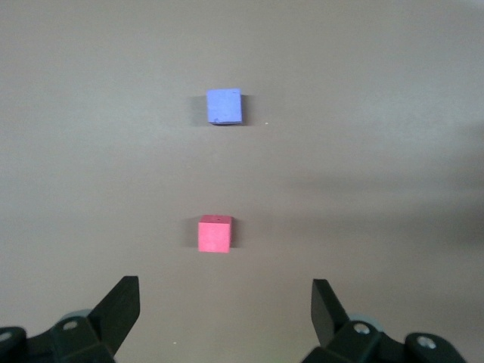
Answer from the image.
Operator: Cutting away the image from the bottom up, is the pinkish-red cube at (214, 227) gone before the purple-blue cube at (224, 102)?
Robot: yes
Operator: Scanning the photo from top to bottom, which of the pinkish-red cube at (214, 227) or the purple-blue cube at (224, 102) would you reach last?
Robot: the pinkish-red cube
